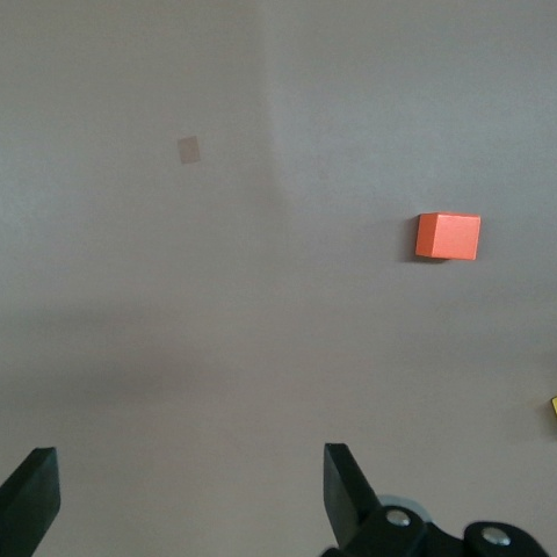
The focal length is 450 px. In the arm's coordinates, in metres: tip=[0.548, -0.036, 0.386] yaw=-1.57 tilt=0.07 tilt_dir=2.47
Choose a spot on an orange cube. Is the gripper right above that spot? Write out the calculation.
Orange cube: at (448, 234)
Going straight down, the gripper lands at: (227, 289)
Error right in the picture ≈ 0.243 m
Error up in the picture ≈ 0.065 m
Picture right, in the arm's axes = (cos(yaw), sin(yaw)) = (cos(-1.57), sin(-1.57)) = (0.001, -1.000)
Picture up, in the arm's axes = (-sin(yaw), cos(yaw)) = (1.000, 0.001)
Move = error right × picture right + error up × picture up = 0.243 × (0.001, -1.000) + 0.065 × (1.000, 0.001) = (0.065, -0.243) m
Target = tip + move = (0.548, -0.036) + (0.065, -0.243) = (0.613, -0.279) m
Length of the move = √(0.065² + (-0.243)²) = 0.252 m
Lined up (within 0.02 m)? 0.252 ≥ 0.02, so no
